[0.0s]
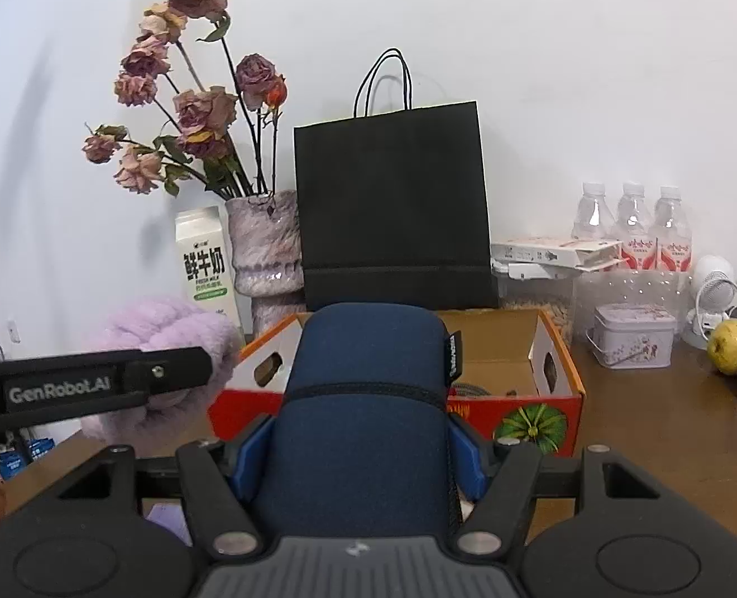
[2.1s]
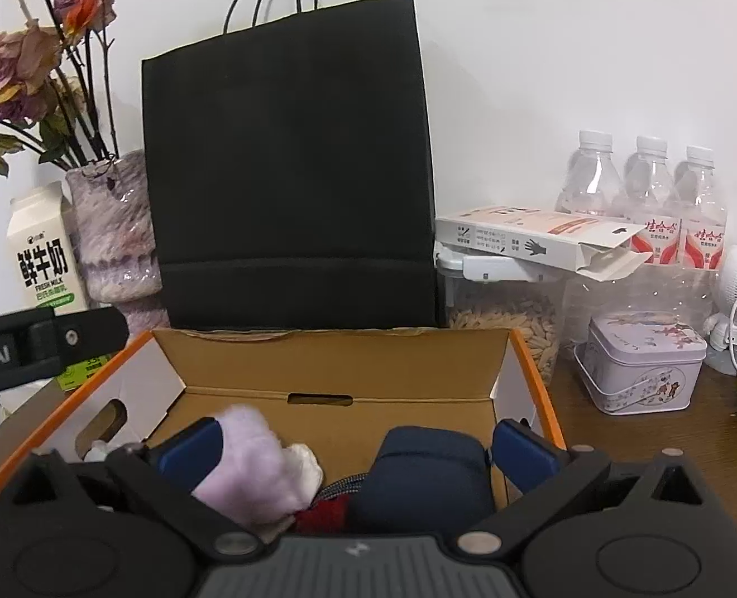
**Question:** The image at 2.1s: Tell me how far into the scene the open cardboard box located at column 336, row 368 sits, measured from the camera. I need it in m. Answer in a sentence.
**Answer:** Measured from the camera, the open cardboard box located at column 336, row 368 is 0.338 m away.

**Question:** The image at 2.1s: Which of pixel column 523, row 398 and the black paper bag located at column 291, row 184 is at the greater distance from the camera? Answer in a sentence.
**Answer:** For pixel column 523, row 398 versus the black paper bag located at column 291, row 184, the deeper object is the black paper bag located at column 291, row 184.

